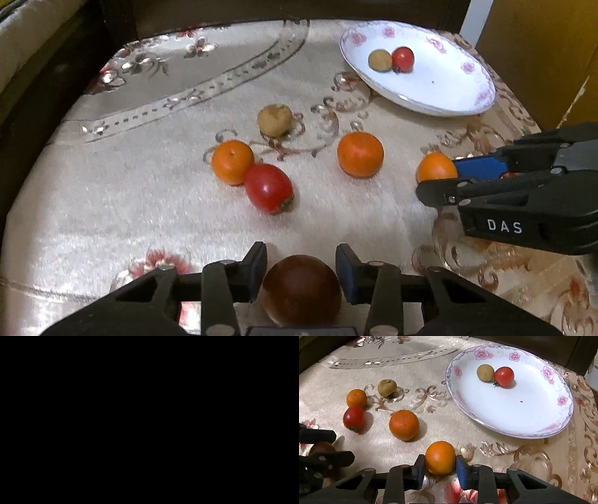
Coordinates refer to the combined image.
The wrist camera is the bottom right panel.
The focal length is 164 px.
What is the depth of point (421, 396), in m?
0.229
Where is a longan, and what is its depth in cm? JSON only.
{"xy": [485, 372], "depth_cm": 22.0}
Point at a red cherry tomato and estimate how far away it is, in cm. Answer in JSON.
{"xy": [504, 376], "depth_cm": 20.9}
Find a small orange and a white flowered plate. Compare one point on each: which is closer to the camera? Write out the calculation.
Small orange: pixel (440, 457), depth ≈ 13.0 cm
White flowered plate: pixel (530, 414), depth ≈ 19.3 cm
Comparison: 13.0 < 19.3
Closer to the camera: small orange
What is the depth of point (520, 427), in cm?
18.1
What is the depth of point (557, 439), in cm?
17.5
